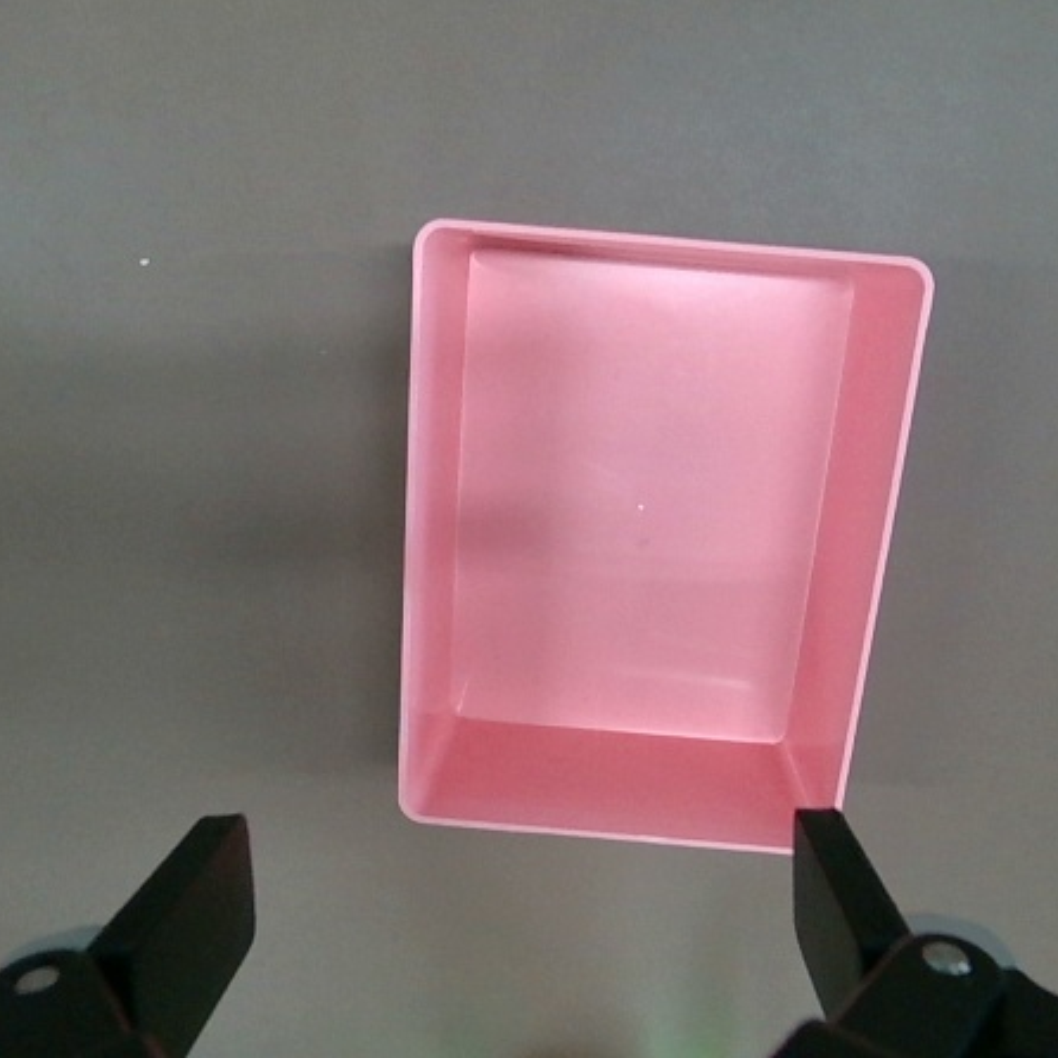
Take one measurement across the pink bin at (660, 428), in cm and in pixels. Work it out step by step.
True size ≈ 24.3 cm
Opposite edges: (406, 518), (883, 558)
Apparent size = √((883 - 406)² + (558 - 518)²) = 479 px
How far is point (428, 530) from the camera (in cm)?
50.3
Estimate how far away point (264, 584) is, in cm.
57.6
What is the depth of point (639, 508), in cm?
55.5
